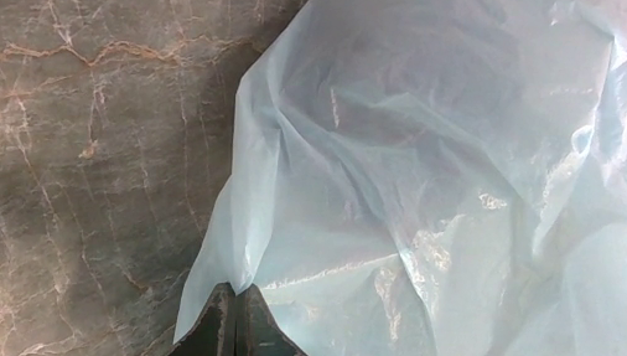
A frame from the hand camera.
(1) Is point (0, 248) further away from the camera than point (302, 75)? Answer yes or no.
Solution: no
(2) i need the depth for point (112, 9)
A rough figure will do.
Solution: 153 mm
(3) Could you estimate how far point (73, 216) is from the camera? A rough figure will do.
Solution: 158 mm
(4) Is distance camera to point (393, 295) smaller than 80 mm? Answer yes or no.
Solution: no
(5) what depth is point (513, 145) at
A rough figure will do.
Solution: 178 mm
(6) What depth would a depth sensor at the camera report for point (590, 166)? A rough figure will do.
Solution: 186 mm
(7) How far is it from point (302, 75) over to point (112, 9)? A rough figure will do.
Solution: 63 mm
